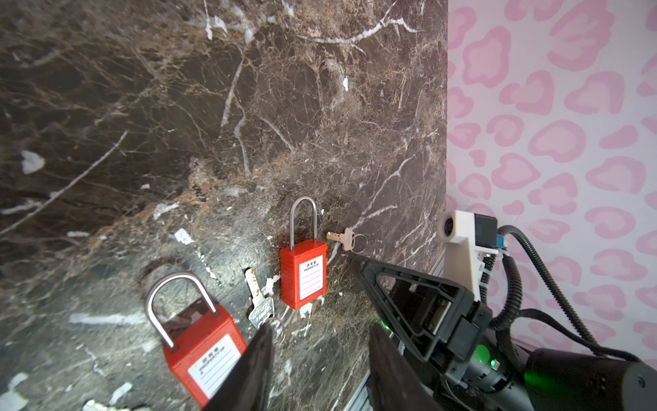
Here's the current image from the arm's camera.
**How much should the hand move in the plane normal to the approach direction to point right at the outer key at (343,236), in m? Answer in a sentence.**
The alignment correction needed for the outer key at (343,236) in the gripper's frame is 0.028 meters to the right and 0.053 meters down.

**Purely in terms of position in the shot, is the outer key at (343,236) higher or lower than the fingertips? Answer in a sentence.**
The outer key at (343,236) is higher in the shot.

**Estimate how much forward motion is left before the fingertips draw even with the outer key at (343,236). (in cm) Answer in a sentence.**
Projected onto the approach axis, the distance from the fingertips to the outer key at (343,236) comes to 14.8 centimeters.

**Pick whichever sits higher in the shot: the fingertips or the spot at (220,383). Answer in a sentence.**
In the shot, the fingertips appear higher than the spot at (220,383).

